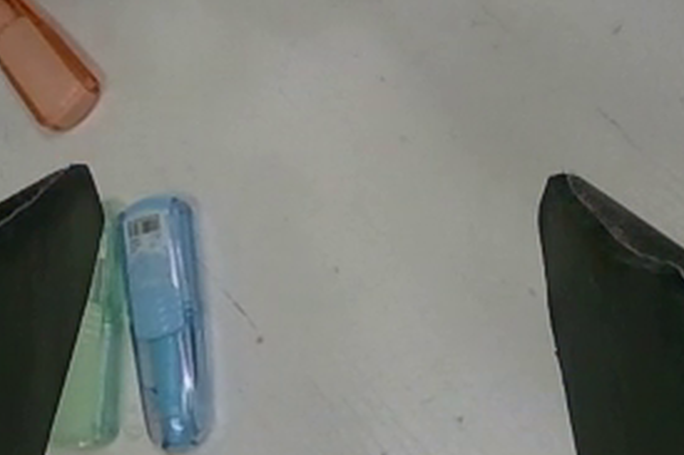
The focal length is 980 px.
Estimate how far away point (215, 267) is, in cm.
34.2
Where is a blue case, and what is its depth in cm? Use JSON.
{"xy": [162, 319], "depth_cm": 32.7}
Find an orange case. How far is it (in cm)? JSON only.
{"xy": [31, 50], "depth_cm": 38.1}
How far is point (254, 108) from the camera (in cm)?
35.7
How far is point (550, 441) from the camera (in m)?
0.291
